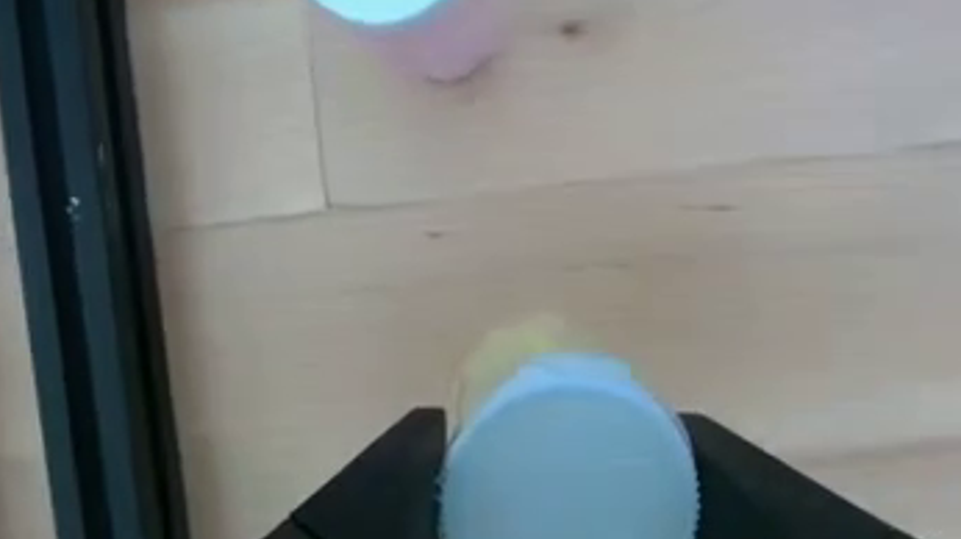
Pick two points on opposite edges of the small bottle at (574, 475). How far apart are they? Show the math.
Real size: about 2.5 cm
Opposite edges: (447, 458), (697, 492)
Size in the image = sqrt((697 - 447)^2 + (492 - 458)^2) = 252 px
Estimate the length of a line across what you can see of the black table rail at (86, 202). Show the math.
Real size: about 2.4 cm
Opposite edges: (16, 212), (142, 195)
Size in the image = sqrt((142 - 16)^2 + (212 - 195)^2) = 127 px
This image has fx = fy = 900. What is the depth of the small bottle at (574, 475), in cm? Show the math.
Distance = focal length * real size / size in the image = 900 * 2.5 / 252 = 8.9 cm
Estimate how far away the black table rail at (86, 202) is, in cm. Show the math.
Distance = focal length * real size / size in the image = 900 * 2.4 / 127 = 17.0 cm
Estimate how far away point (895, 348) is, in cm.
18.1
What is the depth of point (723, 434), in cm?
9.6
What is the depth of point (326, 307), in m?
0.192
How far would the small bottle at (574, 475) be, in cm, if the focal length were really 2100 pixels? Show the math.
Distance = focal length * real size / size in the image = 2100 * 2.5 / 252 = 20.8 cm
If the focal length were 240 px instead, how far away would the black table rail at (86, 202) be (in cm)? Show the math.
Distance = focal length * real size / size in the image = 240 * 2.4 / 127 = 4.5 cm
